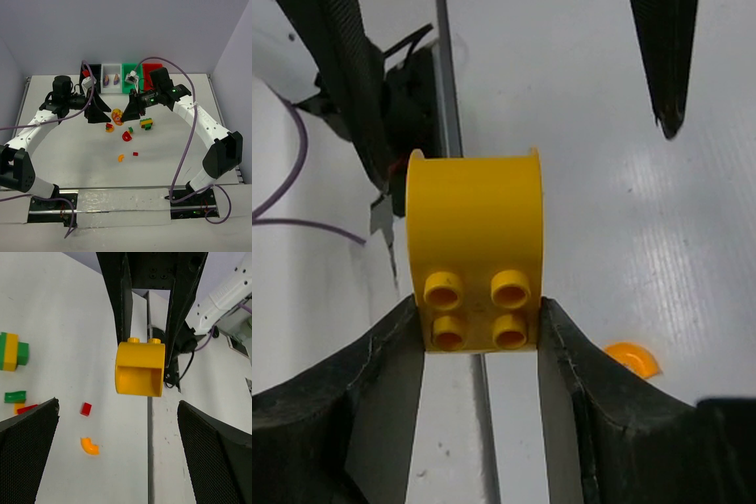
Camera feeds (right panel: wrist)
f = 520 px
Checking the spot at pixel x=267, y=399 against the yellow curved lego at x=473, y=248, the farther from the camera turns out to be the yellow curved lego at x=473, y=248.
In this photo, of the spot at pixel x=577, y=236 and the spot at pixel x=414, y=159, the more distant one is the spot at pixel x=577, y=236.
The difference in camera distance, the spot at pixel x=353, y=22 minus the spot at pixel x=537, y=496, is -10.2 in.
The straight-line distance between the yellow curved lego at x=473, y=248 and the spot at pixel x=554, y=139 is 14.8 in.
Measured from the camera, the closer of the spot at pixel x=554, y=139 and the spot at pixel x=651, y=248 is the spot at pixel x=651, y=248.
